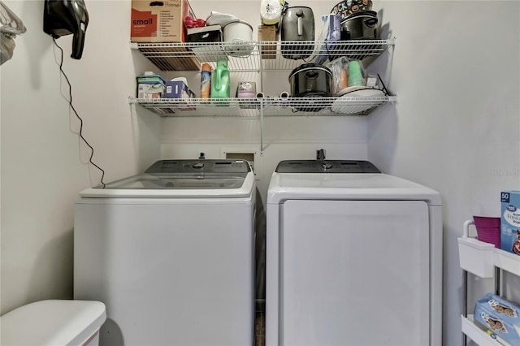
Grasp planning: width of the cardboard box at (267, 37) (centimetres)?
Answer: 8.6 cm.
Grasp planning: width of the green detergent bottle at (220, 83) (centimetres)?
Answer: 9.2 cm.
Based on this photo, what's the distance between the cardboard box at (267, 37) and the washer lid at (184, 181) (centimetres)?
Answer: 83.2 cm.
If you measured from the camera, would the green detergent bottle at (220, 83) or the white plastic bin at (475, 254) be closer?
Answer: The white plastic bin.
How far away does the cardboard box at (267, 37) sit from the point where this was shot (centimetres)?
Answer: 143.1 cm.
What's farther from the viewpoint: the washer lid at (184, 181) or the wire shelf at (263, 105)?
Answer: The wire shelf.
